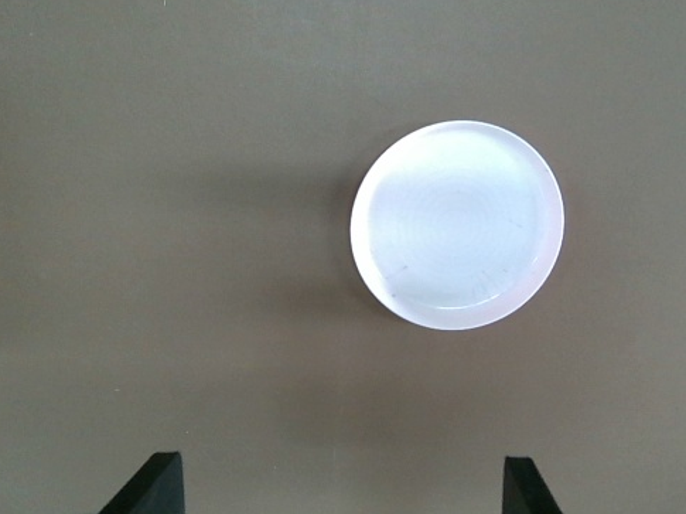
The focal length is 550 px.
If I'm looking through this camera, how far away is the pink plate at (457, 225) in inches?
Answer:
~18.6 inches.
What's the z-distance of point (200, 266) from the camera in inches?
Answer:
~19.6 inches.
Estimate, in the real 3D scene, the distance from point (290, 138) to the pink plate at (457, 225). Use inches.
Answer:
~6.3 inches.
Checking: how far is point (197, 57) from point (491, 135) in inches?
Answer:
~9.6 inches.
